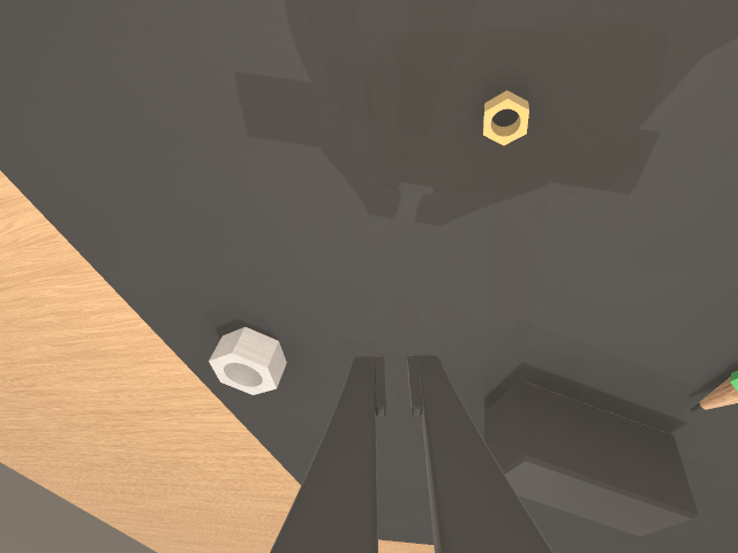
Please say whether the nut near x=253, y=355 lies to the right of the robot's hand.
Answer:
No
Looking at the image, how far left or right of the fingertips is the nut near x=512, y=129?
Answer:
Right 2.7 centimetres
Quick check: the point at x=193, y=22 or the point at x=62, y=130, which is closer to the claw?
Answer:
The point at x=193, y=22
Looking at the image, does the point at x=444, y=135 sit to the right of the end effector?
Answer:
Yes
